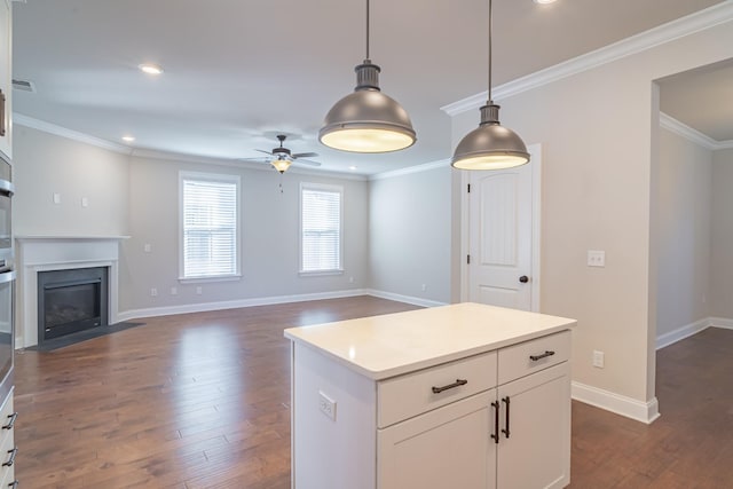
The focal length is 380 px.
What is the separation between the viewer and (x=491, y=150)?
1.83 m

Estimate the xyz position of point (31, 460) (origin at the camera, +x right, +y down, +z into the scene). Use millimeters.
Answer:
(-2030, 1312, 2314)

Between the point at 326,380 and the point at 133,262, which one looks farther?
the point at 133,262

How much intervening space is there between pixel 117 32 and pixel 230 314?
16.2ft

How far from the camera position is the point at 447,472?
1.46m

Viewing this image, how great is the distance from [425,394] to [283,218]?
6.88 meters

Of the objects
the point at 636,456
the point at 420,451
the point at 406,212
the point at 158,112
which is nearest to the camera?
the point at 420,451

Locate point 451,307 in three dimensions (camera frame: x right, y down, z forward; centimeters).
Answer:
(54, 40, 241)

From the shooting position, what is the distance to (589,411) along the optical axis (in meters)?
3.00

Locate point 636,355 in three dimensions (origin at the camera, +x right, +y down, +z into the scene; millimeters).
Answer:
(2033, 837, 2879)

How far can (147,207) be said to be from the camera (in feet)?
21.2

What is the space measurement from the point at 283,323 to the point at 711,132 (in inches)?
259

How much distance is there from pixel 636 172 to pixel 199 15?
3268mm

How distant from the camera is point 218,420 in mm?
2865

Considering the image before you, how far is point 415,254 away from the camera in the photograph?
7.78m

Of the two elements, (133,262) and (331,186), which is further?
(331,186)

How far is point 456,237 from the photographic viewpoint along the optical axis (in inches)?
166

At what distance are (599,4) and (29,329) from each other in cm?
655

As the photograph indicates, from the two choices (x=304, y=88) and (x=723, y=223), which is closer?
(x=304, y=88)

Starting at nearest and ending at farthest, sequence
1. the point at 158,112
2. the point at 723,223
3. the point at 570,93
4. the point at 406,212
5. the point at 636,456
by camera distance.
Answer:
the point at 636,456 < the point at 570,93 < the point at 158,112 < the point at 723,223 < the point at 406,212

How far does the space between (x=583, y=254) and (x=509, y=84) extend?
1711 millimetres

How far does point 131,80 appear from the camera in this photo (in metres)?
3.51

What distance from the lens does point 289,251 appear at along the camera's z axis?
26.2 feet
